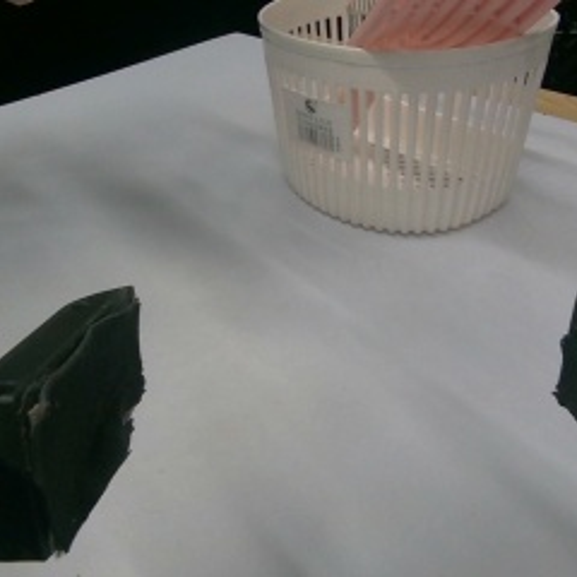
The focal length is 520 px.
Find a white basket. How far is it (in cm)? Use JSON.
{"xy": [402, 123], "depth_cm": 25.0}
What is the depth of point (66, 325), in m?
0.074
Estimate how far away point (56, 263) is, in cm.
30.1
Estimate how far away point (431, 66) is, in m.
0.228
